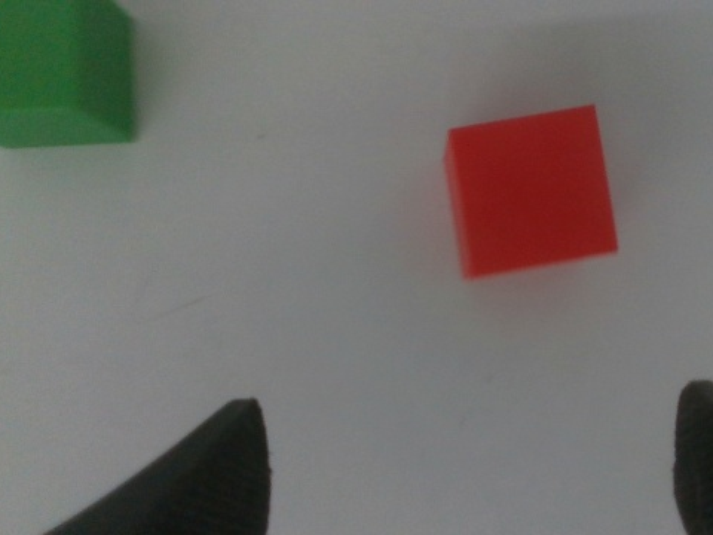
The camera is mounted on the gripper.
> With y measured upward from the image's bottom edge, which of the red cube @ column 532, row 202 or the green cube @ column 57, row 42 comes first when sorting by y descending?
the green cube
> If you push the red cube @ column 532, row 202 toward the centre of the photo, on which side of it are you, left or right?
right
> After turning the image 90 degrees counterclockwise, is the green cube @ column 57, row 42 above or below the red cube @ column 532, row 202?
below
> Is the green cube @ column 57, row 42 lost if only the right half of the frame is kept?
yes
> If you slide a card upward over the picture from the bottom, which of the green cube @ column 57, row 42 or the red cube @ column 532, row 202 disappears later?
the green cube
